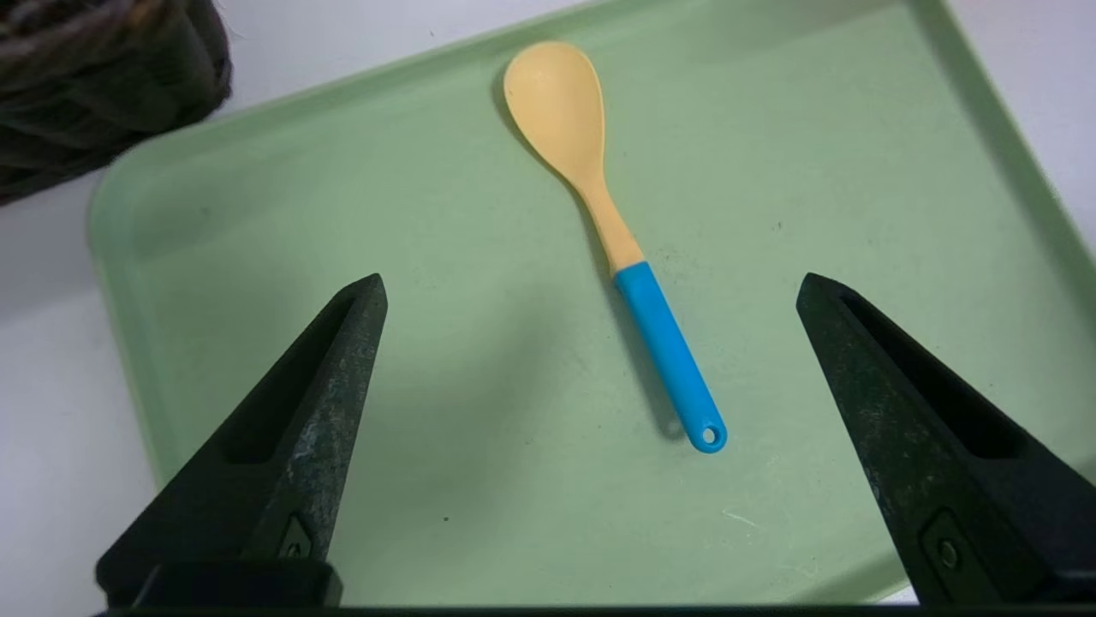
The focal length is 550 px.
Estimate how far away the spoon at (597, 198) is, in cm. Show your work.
Real span: about 18.5 cm
Edges: (532, 45), (706, 452)
Apparent span = sqrt((706 - 532)^2 + (452 - 45)^2) = 443 px
Depth = focal length * real span / apparent span = 550 * 18.5 / 443 = 23.0 cm
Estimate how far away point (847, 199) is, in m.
0.249
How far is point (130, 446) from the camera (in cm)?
21.0
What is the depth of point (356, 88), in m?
0.235
